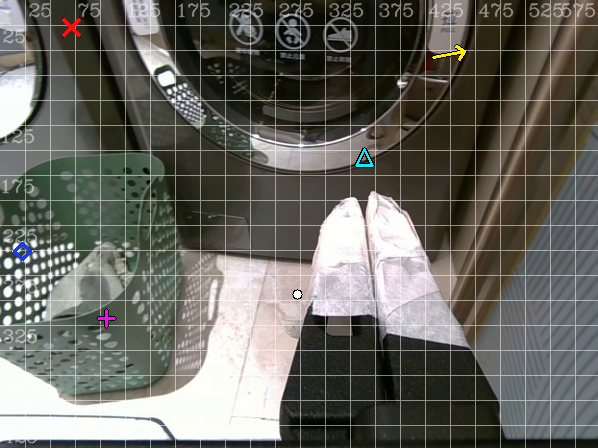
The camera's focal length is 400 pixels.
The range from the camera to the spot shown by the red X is 73.1 cm.
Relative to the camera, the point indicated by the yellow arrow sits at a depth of 61.7 cm.
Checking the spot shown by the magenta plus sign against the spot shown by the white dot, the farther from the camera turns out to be the spot shown by the white dot.
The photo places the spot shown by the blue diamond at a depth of 77.0 cm.
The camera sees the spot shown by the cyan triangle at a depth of 76.2 cm.
